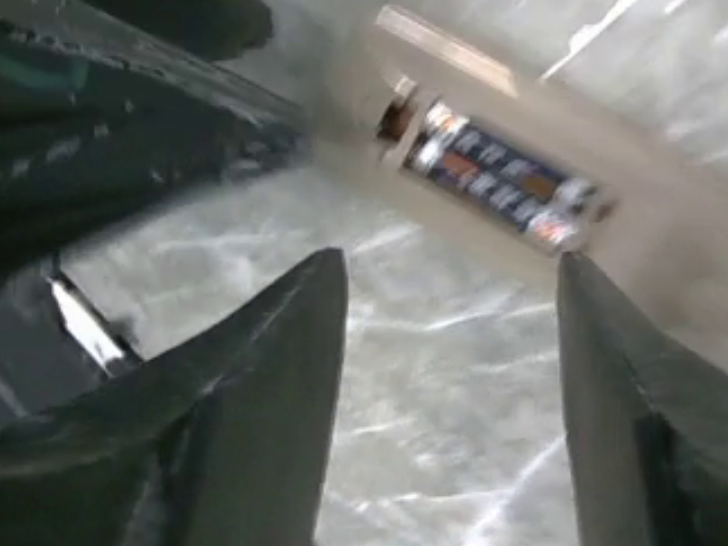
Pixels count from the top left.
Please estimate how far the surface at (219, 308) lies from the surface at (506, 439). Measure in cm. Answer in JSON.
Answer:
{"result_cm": 9.5}
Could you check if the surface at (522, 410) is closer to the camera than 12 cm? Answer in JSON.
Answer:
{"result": false}
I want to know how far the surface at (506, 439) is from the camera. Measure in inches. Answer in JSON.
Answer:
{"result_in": 10.3}
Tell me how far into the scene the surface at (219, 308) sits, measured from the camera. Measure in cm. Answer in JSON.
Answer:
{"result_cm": 27.9}
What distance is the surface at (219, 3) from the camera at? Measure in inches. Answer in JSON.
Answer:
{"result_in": 7.6}
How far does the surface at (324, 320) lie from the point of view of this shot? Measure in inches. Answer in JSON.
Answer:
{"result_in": 5.6}
